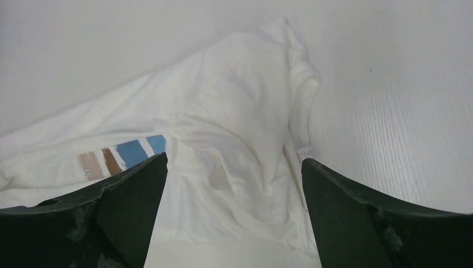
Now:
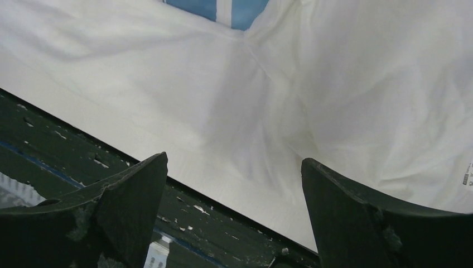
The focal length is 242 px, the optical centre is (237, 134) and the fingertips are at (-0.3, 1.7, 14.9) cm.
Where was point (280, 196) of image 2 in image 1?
[234, 239]
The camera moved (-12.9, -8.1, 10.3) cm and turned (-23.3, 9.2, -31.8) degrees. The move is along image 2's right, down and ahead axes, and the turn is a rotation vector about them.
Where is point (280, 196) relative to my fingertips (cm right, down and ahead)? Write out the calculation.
Same point in image 1: (234, 239)
Lens distortion: small
Without the rotation = (234, 239) rotated by (23.3, -9.2, 31.8) degrees = (171, 114)
Disparity in x = 171 - 280 = -109 px
Pixels from centre = 171 - 237 = -66 px
Depth = (focal length * move right - pixels from centre * move ahead) / disparity = (242 * (-12.9) - (-66) * 10.3) / (-109) = (-3121.8 - (-679.8)) / (-109) = -2442 / (-109) = 22.4 cm
Right of the camera = (x - centre x) * depth / focal length = (280 - 237) * 22.4 / 242 = 4.0 cm
Down from the camera = (y - centre y) * depth / focal length = (196 - 134) * 22.4 / 242 = 5.7 cm
From the fingertips = (right, down, depth) - fingertips = (4.0, 5.7, 22.4) - (-0.3, 1.7, 14.9) = (4.3, 4.0, 7.5) cm
Between the fingers? no
